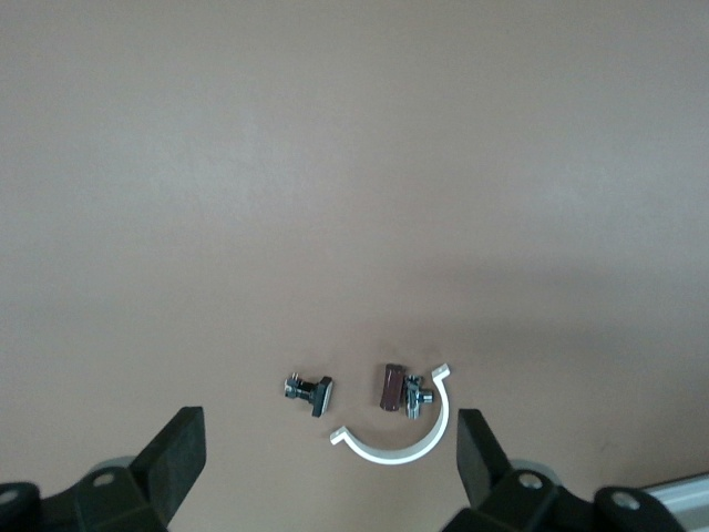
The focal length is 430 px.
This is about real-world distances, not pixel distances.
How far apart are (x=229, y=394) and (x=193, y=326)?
112 millimetres

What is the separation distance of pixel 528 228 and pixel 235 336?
43.9 centimetres

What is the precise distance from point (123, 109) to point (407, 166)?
15.37 inches

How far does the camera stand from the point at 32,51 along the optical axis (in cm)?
56.6

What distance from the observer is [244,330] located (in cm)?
61.3

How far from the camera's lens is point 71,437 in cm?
63.8

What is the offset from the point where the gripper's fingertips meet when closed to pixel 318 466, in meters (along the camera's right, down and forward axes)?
(-0.049, 0.230, 0.476)

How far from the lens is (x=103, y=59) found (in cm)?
56.6

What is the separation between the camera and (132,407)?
63.1cm

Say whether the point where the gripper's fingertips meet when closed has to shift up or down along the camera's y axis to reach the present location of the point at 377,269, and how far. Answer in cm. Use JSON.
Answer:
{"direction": "up", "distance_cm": 6.4}

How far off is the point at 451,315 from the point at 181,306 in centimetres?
38.4

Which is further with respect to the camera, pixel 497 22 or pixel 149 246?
pixel 149 246

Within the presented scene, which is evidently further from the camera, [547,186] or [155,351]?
[155,351]

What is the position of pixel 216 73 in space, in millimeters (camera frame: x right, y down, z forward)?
(-188, -262, 567)

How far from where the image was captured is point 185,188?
0.588 metres

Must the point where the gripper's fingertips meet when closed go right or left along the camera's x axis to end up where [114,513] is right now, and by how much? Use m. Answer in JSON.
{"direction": "left", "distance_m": 0.044}

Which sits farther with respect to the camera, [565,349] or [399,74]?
[565,349]

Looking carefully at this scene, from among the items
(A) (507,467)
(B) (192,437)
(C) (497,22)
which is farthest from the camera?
(C) (497,22)

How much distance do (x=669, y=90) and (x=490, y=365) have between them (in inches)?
17.29

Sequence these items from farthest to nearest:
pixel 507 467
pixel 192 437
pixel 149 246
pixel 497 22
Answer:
1. pixel 149 246
2. pixel 497 22
3. pixel 192 437
4. pixel 507 467

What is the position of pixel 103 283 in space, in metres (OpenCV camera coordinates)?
(-0.362, 0.018, 0.607)

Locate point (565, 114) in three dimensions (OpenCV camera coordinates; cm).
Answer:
(27.7, -20.8, 56.9)

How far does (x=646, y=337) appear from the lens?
608 mm

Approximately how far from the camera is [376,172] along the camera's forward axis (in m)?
0.582

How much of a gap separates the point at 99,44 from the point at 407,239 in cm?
48.5

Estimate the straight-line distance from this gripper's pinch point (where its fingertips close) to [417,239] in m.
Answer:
0.451

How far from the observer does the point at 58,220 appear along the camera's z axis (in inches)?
23.44
